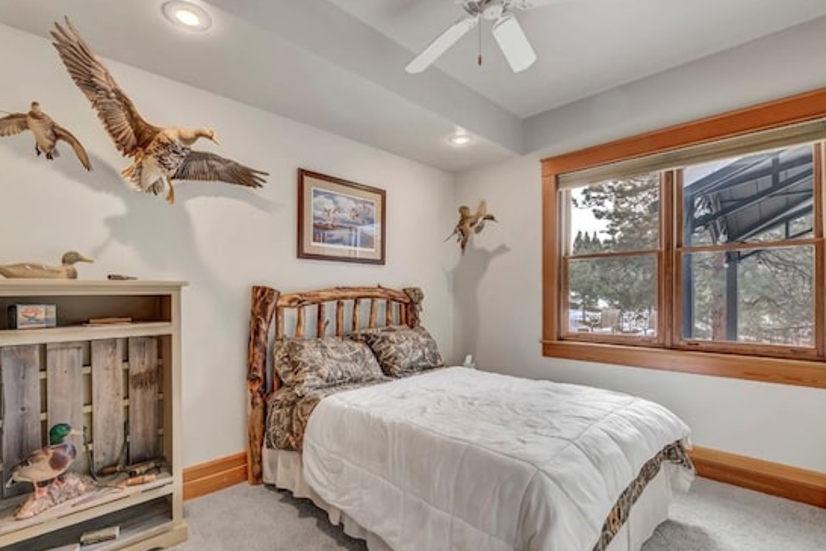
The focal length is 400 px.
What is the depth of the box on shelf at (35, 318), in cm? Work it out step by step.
Endpoints: (9, 316), (56, 316)
Actual span ≈ 20.3 cm
Apparent span = 56 - 9 = 47 px
Depth = focal length × actual span / apparent span = 400 × 20.3 / 47 = 172.8 cm
